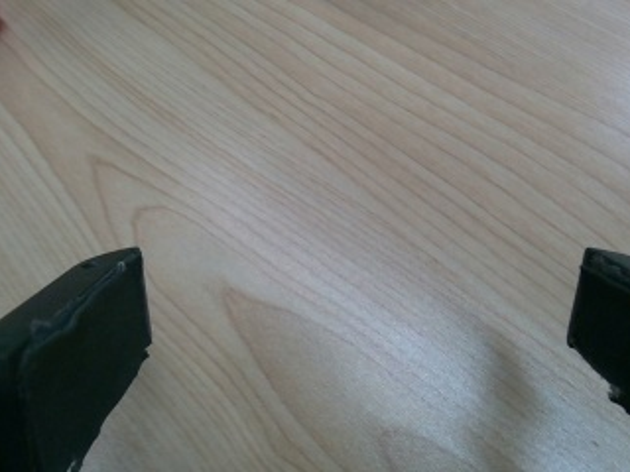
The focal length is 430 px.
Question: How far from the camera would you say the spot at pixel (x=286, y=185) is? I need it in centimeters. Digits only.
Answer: 14.2

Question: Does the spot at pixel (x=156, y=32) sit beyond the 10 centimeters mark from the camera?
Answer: Yes

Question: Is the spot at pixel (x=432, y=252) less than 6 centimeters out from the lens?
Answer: No

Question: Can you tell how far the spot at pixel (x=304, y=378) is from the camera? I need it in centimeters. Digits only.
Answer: 11.2

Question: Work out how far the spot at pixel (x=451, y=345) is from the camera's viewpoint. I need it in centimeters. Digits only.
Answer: 11.5

